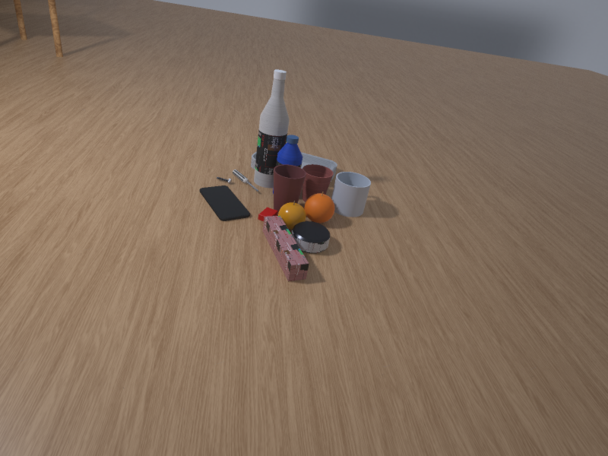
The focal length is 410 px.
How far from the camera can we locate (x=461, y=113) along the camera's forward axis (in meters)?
2.243

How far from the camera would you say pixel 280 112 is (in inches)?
40.66

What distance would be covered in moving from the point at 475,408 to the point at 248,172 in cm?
83.6

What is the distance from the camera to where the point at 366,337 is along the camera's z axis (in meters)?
0.708

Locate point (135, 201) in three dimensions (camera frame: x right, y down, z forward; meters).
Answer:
(-0.396, -0.064, 0.967)

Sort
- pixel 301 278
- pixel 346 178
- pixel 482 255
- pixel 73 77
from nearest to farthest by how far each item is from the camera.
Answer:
pixel 301 278 < pixel 482 255 < pixel 346 178 < pixel 73 77

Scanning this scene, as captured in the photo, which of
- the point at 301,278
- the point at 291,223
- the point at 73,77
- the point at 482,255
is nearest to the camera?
the point at 301,278

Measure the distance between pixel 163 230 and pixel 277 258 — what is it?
256 millimetres

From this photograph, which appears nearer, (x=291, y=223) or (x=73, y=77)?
(x=291, y=223)

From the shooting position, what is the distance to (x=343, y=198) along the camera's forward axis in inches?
40.92

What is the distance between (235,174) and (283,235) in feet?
1.183

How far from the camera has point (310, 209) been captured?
3.200 ft

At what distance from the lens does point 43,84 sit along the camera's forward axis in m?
1.574

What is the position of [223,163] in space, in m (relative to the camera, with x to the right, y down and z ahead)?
(-0.238, -0.191, 1.218)

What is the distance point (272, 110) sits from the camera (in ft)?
3.374

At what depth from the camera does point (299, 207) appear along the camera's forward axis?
3.100ft

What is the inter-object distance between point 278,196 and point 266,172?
142 millimetres

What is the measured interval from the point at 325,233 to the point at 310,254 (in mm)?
58

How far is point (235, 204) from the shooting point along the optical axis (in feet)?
3.315

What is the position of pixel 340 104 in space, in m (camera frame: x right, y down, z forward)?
(0.177, -0.604, 2.008)

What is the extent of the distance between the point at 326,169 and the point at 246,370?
62.5 cm

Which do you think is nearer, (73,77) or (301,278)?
(301,278)
